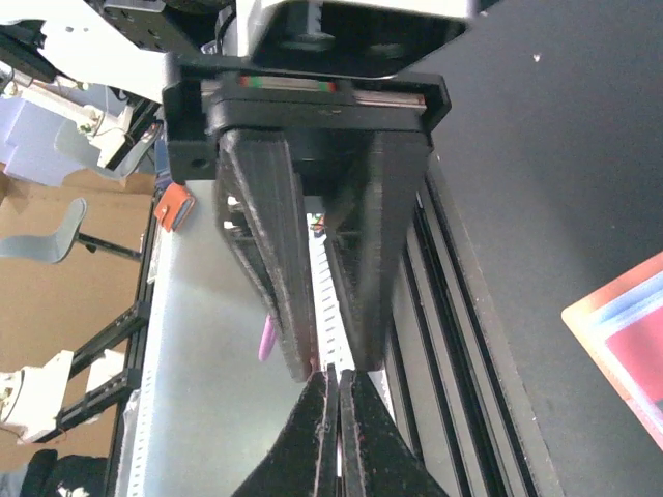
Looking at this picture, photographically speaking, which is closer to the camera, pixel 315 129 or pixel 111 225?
pixel 315 129

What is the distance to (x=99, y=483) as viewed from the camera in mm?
629

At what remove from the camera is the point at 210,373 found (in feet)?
1.688

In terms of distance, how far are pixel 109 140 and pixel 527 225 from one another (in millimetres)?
1275

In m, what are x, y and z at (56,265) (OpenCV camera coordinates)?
(-1.696, 0.099, 2.513)

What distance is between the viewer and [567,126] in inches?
11.97

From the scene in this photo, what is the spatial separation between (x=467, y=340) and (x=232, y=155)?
9.63 inches

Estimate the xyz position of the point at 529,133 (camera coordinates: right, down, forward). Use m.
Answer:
(0.163, -0.094, 0.324)

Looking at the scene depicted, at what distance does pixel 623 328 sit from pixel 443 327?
0.118 meters

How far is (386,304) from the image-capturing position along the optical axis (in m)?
0.135

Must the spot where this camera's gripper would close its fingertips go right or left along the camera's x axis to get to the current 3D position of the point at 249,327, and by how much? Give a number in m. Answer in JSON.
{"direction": "left", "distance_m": 0.097}

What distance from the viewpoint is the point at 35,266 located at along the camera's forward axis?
2.456 metres

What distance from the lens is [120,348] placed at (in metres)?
0.752

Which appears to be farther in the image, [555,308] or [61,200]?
[61,200]

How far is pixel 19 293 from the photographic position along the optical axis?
2.379 meters

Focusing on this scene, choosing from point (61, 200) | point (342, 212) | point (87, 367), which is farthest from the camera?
point (61, 200)

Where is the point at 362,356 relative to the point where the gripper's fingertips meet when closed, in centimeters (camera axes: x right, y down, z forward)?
(0.9, 0.4, 4.6)

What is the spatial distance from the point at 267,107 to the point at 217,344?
456 millimetres

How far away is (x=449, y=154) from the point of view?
1.225 feet

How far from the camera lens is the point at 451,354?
304 millimetres

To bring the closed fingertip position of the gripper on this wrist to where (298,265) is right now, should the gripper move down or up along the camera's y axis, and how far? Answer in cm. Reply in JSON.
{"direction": "up", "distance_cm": 2.8}

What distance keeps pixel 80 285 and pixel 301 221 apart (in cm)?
289.5

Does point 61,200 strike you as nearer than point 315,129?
No

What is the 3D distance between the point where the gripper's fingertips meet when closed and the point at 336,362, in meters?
0.287

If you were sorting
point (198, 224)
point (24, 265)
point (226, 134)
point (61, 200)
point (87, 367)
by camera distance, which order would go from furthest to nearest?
point (61, 200) > point (24, 265) > point (87, 367) > point (198, 224) > point (226, 134)

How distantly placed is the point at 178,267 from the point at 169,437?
27.4 centimetres

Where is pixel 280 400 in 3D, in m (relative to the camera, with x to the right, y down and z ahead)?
(-0.048, 0.153, 0.411)
